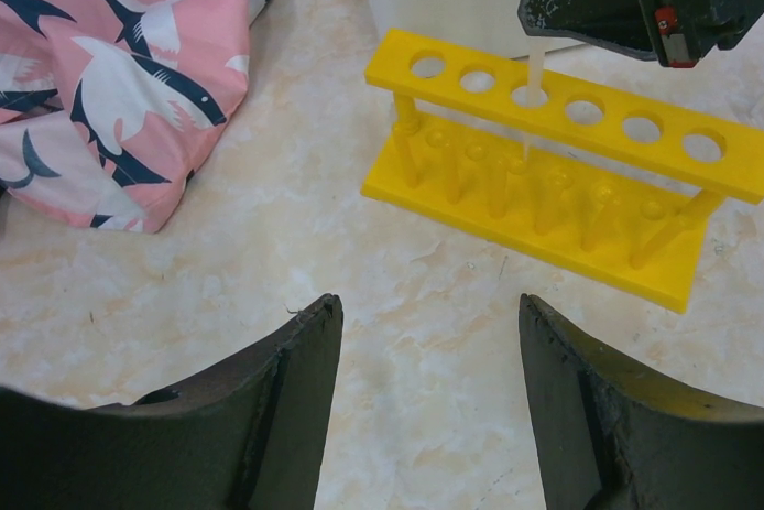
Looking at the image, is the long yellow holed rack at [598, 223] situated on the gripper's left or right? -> Right for the long yellow holed rack at [598, 223].
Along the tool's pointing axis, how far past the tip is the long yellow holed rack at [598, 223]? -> Estimated 13.1 centimeters.
